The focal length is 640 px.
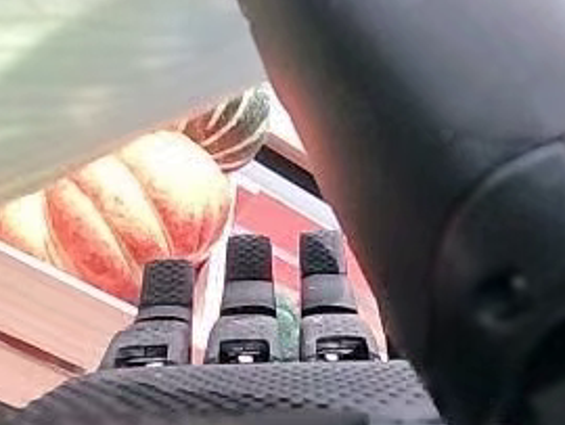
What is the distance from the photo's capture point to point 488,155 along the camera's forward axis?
55mm

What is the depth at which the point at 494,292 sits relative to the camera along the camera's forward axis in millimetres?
55

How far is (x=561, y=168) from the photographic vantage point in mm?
53

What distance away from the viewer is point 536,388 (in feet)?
0.184

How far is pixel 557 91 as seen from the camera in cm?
5.5

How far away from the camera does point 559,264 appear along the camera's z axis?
5.2 centimetres

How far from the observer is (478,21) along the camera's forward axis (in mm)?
61
